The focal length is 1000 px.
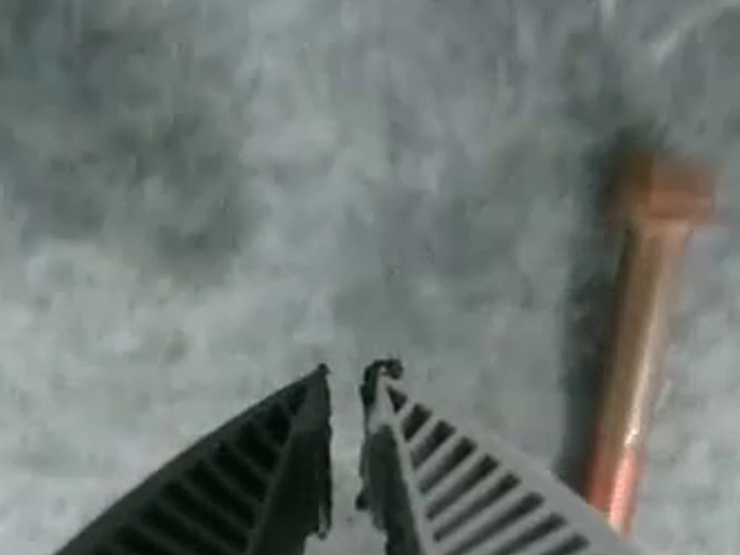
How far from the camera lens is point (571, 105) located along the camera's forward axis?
0.537 ft

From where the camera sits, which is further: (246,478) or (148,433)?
(148,433)

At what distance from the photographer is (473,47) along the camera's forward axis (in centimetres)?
16.0

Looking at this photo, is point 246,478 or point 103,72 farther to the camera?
point 103,72

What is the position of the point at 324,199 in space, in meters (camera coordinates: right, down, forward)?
(-0.007, -0.012, 0.160)

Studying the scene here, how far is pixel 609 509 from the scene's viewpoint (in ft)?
0.561

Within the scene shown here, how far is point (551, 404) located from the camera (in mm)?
172

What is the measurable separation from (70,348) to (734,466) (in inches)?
4.55

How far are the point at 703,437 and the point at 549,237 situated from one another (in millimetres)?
46

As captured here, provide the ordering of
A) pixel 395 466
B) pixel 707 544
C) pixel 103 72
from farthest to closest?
pixel 707 544
pixel 103 72
pixel 395 466

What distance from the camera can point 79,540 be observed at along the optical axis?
0.101 metres

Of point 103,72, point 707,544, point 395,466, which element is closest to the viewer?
point 395,466

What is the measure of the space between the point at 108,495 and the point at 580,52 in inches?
4.11

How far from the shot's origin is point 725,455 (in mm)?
178

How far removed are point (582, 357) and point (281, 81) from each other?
2.69 inches

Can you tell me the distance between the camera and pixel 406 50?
0.520 ft

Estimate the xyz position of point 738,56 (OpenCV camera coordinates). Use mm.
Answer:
(61, -37, 167)

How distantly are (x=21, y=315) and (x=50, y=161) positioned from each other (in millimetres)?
24

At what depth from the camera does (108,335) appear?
15.9 centimetres

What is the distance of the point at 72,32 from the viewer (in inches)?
5.93

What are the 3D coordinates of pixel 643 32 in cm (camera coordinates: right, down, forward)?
(4.5, -4.0, 16.3)

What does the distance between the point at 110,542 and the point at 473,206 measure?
3.38 inches
